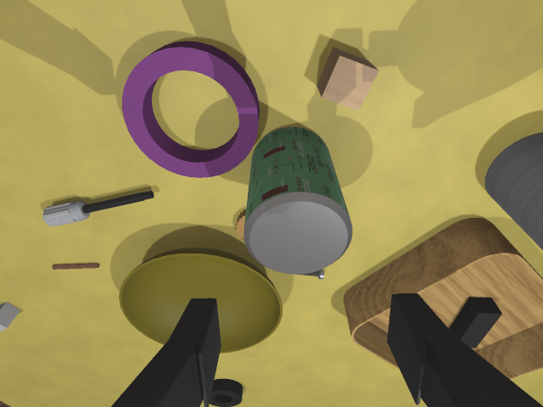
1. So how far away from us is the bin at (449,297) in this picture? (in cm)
42
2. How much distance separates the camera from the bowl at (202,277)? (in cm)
39
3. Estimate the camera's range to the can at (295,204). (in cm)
20
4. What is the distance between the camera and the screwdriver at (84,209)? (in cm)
32
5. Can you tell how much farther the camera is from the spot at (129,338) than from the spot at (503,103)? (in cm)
21
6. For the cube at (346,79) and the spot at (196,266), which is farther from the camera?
spot at (196,266)
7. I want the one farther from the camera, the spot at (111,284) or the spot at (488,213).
spot at (111,284)
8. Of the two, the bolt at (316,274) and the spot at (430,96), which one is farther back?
bolt at (316,274)
